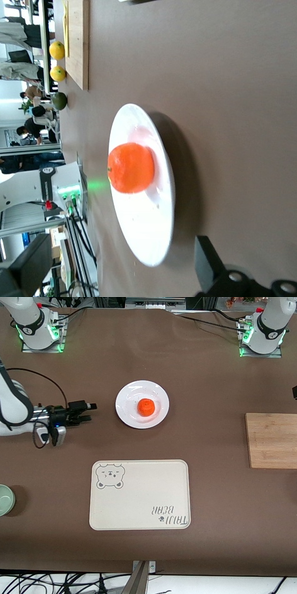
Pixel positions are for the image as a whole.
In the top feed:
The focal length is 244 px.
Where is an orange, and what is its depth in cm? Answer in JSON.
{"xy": [130, 166], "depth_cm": 31.7}
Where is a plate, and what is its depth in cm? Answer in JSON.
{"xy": [143, 236], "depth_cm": 34.7}
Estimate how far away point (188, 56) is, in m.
0.253
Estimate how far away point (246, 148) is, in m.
0.195
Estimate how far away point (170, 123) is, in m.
0.298
